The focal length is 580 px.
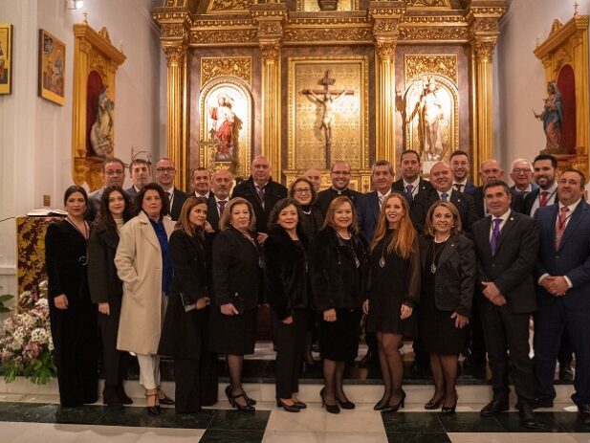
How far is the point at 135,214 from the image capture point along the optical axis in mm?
4608

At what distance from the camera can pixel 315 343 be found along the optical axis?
5592 millimetres

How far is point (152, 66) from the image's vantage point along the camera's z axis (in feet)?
37.4

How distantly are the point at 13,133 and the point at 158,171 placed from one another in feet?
6.60

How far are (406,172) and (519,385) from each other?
203 cm

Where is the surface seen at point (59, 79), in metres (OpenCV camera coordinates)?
(-2.87, -1.73, 7.12)

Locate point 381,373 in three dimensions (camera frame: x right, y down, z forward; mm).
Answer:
(715, 1262, 4817)

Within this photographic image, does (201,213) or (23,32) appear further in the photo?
(23,32)

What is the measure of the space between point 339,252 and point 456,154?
1.98 metres

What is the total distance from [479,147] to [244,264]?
7.73m

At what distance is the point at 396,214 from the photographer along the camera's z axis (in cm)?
427

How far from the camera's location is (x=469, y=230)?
4961 mm

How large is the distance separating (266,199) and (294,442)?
2.47 metres

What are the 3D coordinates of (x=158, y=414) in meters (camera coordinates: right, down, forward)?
(-1.03, 1.46, 4.41)

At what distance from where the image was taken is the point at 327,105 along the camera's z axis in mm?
11267

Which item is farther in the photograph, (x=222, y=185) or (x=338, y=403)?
(x=222, y=185)

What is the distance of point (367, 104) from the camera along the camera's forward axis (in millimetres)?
11298

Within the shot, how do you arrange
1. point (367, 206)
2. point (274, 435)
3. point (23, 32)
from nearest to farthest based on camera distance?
1. point (274, 435)
2. point (367, 206)
3. point (23, 32)

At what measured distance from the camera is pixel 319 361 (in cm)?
517

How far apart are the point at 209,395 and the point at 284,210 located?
5.18ft

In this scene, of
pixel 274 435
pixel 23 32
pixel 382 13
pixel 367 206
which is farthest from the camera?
pixel 382 13

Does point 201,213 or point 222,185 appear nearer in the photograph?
point 201,213

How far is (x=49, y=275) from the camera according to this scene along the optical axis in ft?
14.9
